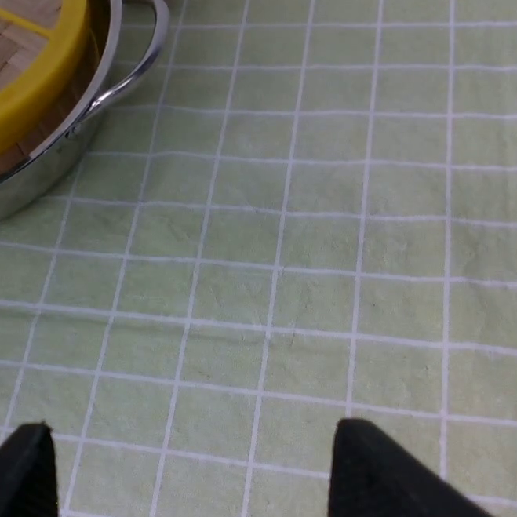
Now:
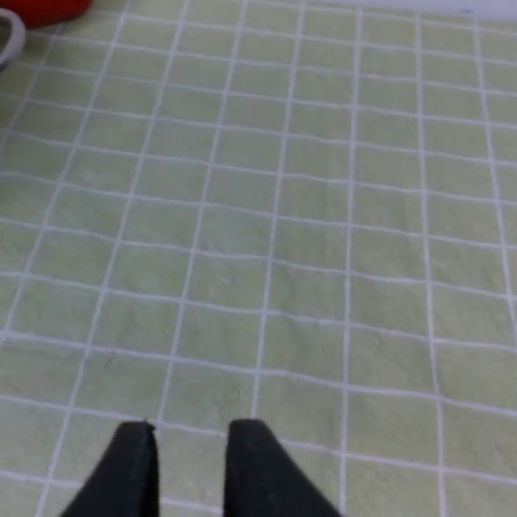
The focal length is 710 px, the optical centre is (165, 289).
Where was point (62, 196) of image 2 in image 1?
[223, 170]
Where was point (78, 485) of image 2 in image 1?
[279, 467]
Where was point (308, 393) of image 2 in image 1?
[500, 363]
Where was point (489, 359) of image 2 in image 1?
out of view
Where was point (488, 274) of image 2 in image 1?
out of view
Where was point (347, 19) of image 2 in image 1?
out of view
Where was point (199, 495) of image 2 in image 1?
hidden
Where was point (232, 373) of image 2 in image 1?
[418, 347]
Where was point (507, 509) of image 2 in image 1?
out of view
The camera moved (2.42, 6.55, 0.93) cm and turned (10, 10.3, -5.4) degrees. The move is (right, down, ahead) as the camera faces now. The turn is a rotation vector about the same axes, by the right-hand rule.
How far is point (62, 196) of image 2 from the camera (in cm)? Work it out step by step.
Match in image 1: (223, 170)
Lens distortion: small
Corrected for the turn = (223, 170) rotated by (-10, -10.3, 5.4) degrees = (100, 295)
Parallax in y = 295 − 196 = 99 px
Pixels from centre = 295 − 289 = 6 px
Depth = (focal length × move down − pixels from centre × move ahead) / parallax = (710 × 6.55 − 6 × 0.93) / 99 = (4650.5 − 5.58) / 99 = 4644.92 / 99 = 46.9 cm
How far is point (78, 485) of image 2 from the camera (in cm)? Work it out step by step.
Match in image 1: (279, 467)
Lens distortion: small
Corrected for the turn = (279, 467) rotated by (-10, -10.3, 5.4) degrees = (129, 608)
Parallax in y = 608 − 485 = 123 px
Pixels from centre = 608 − 289 = 319 px
Depth = (focal length × move down − pixels from centre × move ahead) / parallax = (710 × 6.55 − 319 × 0.93) / 123 = (4650.5 − 296.67) / 123 = 4353.83 / 123 = 35.4 cm
